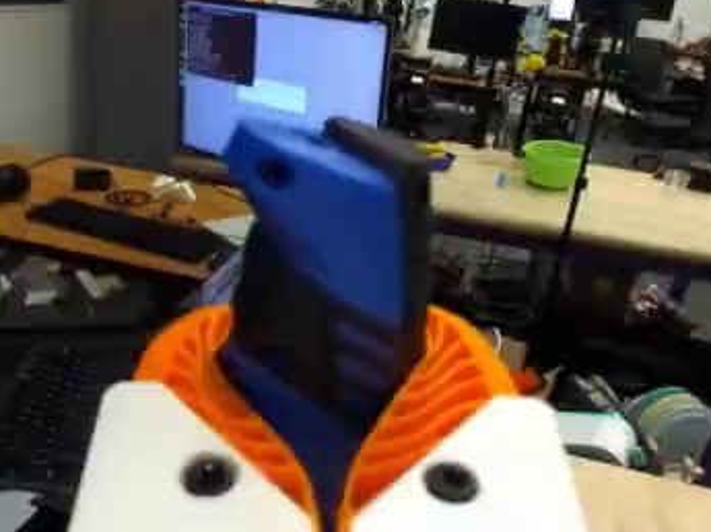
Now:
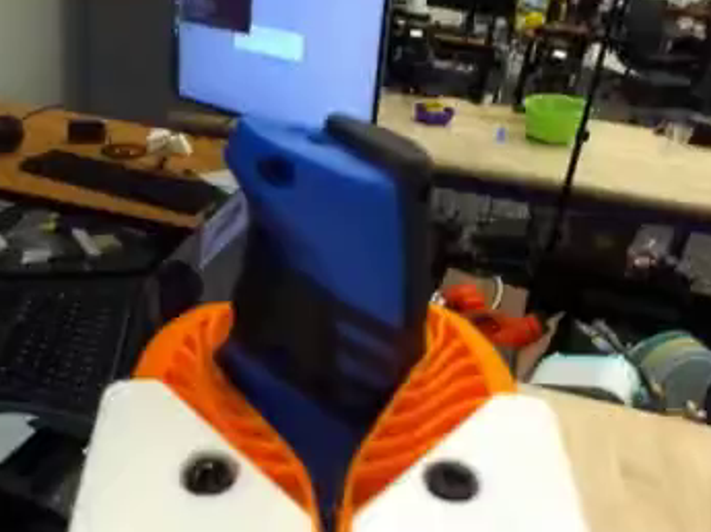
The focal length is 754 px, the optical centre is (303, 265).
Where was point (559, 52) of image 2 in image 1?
[558, 98]
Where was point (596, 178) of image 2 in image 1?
[595, 223]
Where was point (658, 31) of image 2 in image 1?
[657, 72]
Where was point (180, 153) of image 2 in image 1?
[184, 201]
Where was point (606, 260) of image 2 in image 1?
[605, 308]
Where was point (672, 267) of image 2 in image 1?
[672, 311]
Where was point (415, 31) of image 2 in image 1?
[416, 78]
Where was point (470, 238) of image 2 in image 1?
[471, 280]
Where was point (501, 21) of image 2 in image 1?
[502, 64]
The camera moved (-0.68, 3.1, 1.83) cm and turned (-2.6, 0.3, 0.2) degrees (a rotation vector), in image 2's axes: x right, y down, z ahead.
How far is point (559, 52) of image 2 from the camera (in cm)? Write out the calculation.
Same point in image 1: (558, 98)
Lens distortion: small
Without the rotation = (558, 98) rotated by (2.6, -0.3, -0.2) degrees = (556, 61)
Disparity in y = 61 - 52 = 9 px, too small to triangulate
Estimated depth ~ 373.4 cm
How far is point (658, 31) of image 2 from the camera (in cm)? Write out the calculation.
Same point in image 1: (657, 72)
Lens distortion: small
Without the rotation = (657, 72) rotated by (2.6, -0.3, -0.2) degrees = (656, 34)
Disparity in y = 34 - 31 = 3 px, too small to triangulate
Estimated depth ~ 526.1 cm
